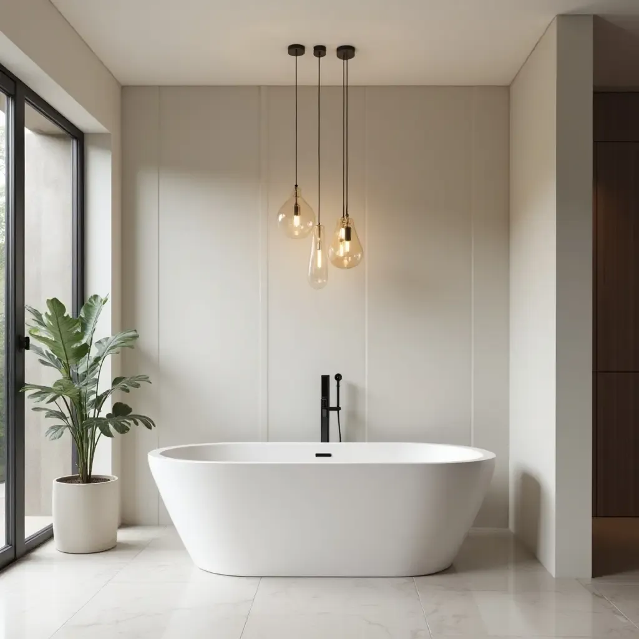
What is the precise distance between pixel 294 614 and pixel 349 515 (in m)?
0.54

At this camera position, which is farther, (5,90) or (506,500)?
(506,500)

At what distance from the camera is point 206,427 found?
4.37 metres

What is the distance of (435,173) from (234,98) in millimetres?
1285

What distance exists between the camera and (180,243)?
4.41 metres

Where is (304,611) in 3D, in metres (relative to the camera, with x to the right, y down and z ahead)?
(-0.06, 1.15, 2.90)

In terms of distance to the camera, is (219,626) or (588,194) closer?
(219,626)

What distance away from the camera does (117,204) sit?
14.3ft

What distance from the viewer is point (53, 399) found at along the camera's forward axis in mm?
3545

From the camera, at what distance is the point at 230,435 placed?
4371 millimetres

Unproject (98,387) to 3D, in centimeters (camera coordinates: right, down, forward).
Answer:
(-120, 37, 401)

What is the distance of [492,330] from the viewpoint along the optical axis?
14.3 feet

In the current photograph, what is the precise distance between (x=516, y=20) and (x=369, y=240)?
56.7 inches

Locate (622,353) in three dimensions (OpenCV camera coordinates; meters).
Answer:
(1.91, 0.21, 4.63)

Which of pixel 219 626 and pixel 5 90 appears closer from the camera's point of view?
pixel 219 626

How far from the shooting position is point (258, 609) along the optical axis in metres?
2.92

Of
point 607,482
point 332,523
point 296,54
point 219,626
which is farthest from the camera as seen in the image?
point 607,482

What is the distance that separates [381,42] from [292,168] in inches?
37.0

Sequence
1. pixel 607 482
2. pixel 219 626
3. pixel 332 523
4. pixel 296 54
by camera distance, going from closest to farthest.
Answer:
1. pixel 219 626
2. pixel 332 523
3. pixel 296 54
4. pixel 607 482

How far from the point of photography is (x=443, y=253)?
439cm

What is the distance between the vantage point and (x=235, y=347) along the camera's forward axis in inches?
172

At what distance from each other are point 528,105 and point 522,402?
5.30ft

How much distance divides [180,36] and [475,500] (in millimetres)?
2689
